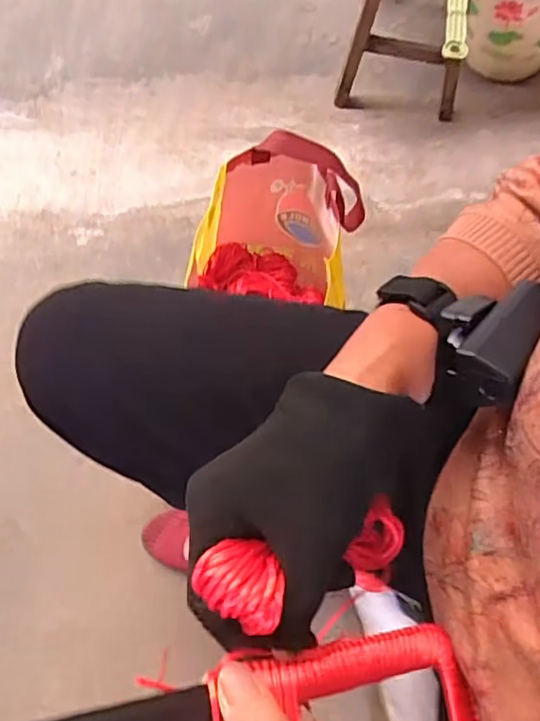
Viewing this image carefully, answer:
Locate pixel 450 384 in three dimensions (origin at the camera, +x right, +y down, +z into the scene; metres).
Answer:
(0.096, 0.015, 0.321)

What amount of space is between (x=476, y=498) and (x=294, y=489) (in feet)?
0.40

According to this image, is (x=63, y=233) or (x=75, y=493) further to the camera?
(x=63, y=233)

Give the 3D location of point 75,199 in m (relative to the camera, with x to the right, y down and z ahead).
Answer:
(-0.319, -0.253, 1.106)

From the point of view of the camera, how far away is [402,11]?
48.85 inches

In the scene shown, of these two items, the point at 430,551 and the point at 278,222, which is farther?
the point at 278,222

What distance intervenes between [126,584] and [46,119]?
2.747 ft

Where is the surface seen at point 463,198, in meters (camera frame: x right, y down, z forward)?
(0.327, -0.259, 1.076)

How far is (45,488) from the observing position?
87.7cm

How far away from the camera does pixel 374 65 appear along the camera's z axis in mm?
1159

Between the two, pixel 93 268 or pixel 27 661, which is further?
pixel 93 268

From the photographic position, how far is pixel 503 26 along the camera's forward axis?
1.07 meters

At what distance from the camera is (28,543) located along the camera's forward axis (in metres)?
0.85

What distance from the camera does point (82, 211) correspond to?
3.595ft

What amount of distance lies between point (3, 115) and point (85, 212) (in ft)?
0.89

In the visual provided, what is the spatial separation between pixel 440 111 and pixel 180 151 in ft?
1.51

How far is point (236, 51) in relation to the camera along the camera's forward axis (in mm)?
1214

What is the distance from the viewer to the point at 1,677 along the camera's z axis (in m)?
0.75

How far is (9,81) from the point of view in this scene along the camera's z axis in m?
1.24

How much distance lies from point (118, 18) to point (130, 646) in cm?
108.7

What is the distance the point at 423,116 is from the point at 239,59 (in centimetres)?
34.4

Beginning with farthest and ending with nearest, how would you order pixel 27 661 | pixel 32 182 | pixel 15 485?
pixel 32 182 → pixel 15 485 → pixel 27 661

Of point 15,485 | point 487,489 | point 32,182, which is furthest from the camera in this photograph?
point 32,182
